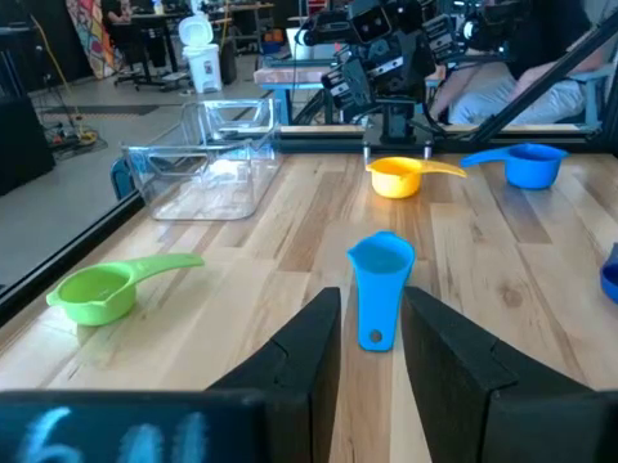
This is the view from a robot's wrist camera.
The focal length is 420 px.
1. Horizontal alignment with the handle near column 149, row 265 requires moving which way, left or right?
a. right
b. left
b
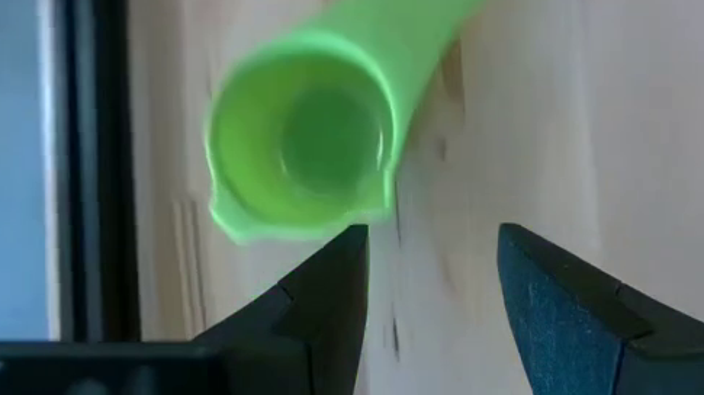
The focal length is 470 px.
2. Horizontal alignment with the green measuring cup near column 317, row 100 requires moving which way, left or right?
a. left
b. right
a
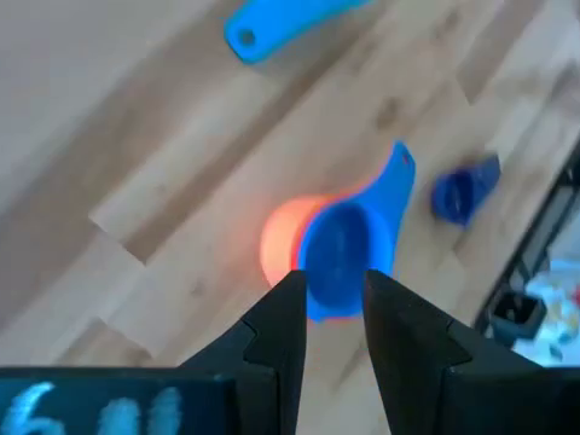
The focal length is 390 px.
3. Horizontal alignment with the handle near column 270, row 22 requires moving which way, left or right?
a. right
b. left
b
